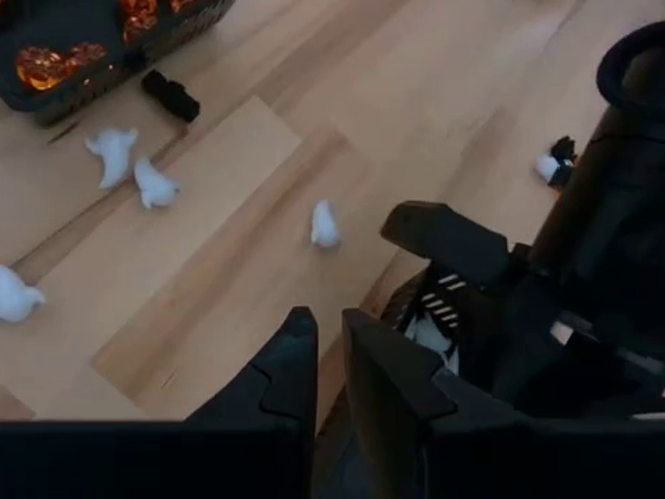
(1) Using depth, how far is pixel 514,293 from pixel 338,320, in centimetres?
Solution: around 11.2 cm
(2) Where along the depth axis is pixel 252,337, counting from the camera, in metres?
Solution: around 0.241 m
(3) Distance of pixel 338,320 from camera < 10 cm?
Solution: nope
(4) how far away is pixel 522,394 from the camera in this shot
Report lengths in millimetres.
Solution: around 194 mm
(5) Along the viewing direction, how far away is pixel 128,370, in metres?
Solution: around 0.209 m
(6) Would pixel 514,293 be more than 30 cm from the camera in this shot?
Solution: nope
